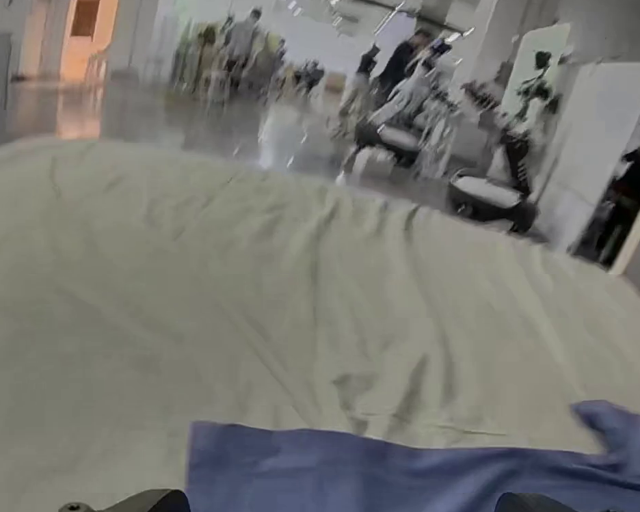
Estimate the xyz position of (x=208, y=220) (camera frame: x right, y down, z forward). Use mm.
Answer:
(-182, -62, 629)

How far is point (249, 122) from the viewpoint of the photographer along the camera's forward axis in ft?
14.60

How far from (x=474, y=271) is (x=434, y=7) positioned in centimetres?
730.9

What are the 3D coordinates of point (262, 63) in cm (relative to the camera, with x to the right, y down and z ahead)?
(-94.7, -314.3, 586.5)

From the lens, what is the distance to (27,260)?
1.374 ft

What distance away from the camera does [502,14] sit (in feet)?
15.65

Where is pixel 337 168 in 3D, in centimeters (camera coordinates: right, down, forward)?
(14.9, -78.7, 345.1)

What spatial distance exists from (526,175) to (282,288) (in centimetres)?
287.8

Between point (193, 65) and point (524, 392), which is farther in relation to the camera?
point (193, 65)

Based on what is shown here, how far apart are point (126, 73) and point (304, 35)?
3053 mm

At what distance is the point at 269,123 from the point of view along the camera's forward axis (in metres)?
4.70

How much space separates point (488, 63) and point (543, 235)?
3368 mm

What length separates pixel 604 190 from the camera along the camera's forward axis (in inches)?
91.15

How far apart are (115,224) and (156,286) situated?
0.607 feet

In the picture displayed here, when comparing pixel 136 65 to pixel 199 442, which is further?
pixel 136 65

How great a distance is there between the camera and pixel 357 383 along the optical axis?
0.37 meters

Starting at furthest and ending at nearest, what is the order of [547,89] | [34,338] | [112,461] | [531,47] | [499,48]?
[499,48]
[531,47]
[547,89]
[34,338]
[112,461]

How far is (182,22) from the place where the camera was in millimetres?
5836

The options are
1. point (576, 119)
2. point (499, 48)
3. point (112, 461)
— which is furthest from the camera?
point (499, 48)

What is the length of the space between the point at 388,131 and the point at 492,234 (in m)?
3.16

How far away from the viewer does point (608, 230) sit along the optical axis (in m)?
3.51

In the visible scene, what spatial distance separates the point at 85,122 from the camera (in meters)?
3.30

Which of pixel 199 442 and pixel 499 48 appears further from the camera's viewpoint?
pixel 499 48
